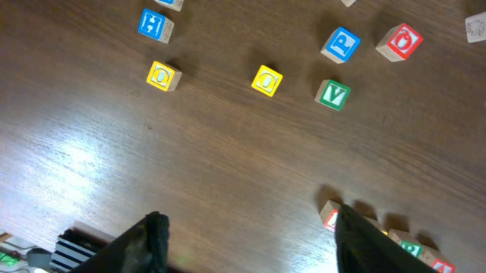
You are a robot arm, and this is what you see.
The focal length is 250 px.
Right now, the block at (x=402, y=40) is 12.0in from the gripper tips.
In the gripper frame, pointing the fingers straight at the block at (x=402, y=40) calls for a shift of 7.4in right and 1.9in up.
